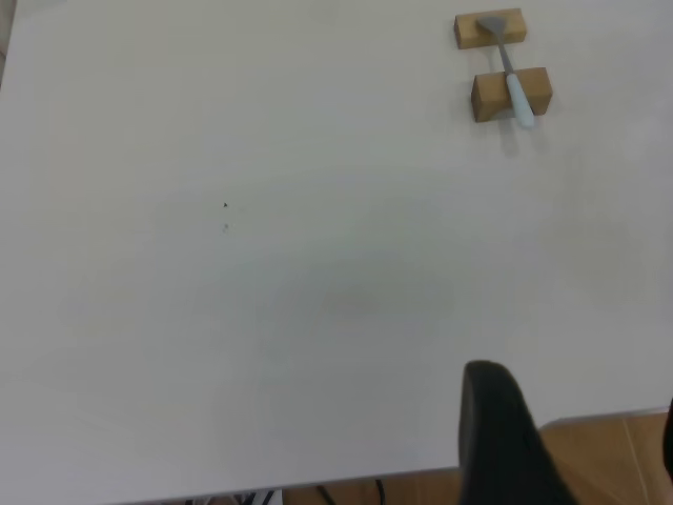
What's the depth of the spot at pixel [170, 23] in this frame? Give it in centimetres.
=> 65.1 centimetres.
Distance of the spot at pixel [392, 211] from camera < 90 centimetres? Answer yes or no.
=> Yes.
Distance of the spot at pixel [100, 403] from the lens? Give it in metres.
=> 0.488 metres.
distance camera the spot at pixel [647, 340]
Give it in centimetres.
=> 47.6 centimetres.
